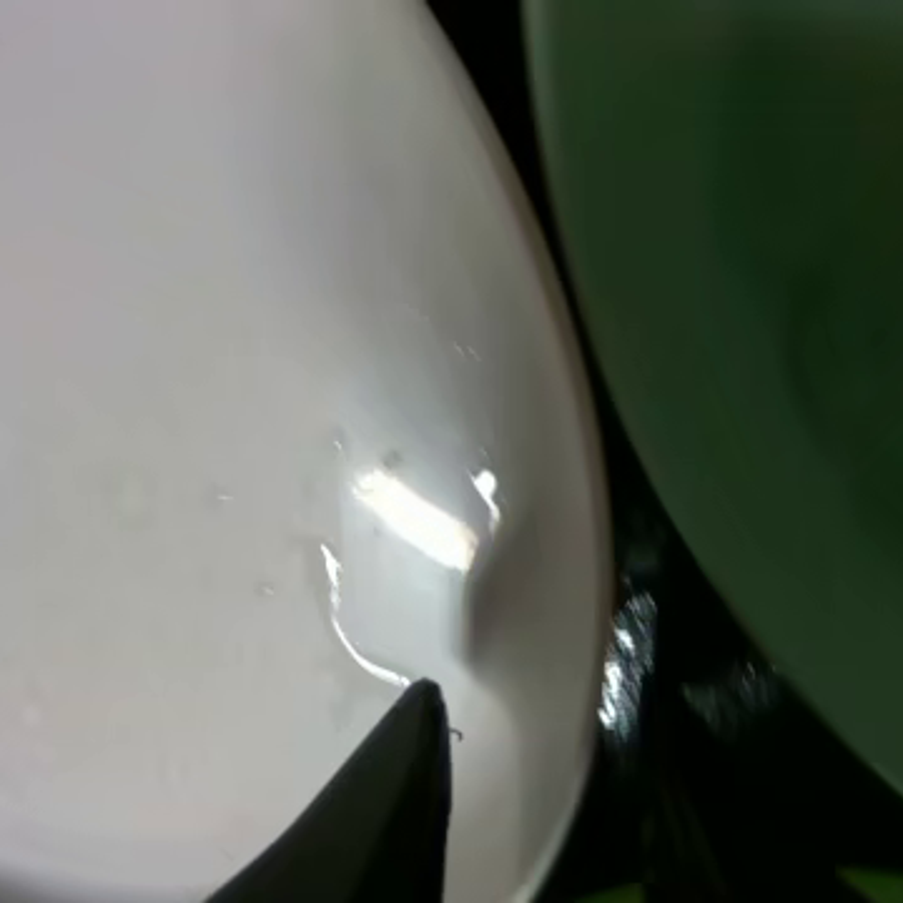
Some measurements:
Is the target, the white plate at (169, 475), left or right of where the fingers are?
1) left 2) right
1

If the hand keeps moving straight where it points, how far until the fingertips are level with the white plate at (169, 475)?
0.8 in

